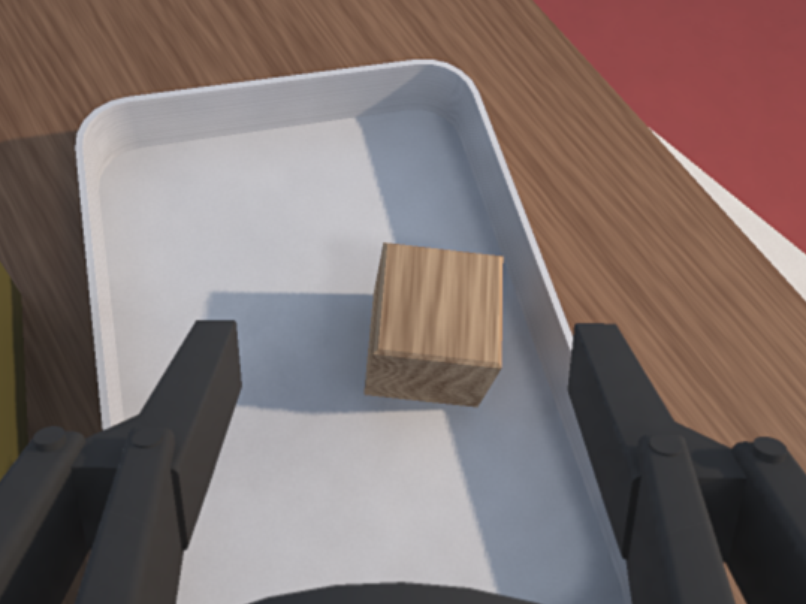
What is the lateral distance, with direction, from the gripper tips to the tray at column 298, row 284 in millimeters? 34mm left
What is the depth gap between the gripper fingertips and the block, along the approach direction only in millimeters? 54mm
How far must I translate sideways so my jaws align with the block in millimeters? 9mm right
what in-plane offset gets the end effector aligned with the spot at column 513, row 437 in the wrist cam view
I need it in millimeters. 34mm right, 64mm down
